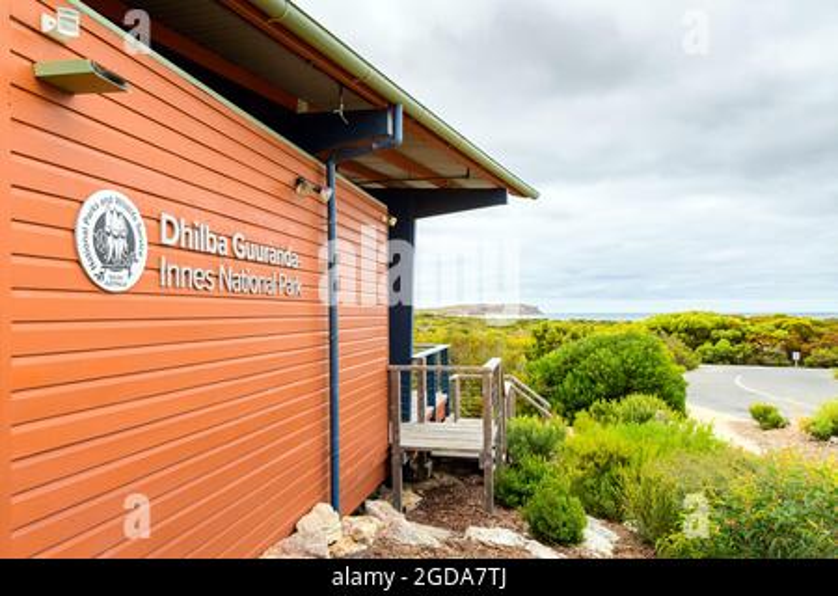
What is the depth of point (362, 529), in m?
5.141
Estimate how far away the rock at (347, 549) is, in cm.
474.2
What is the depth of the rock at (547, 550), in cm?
509.4
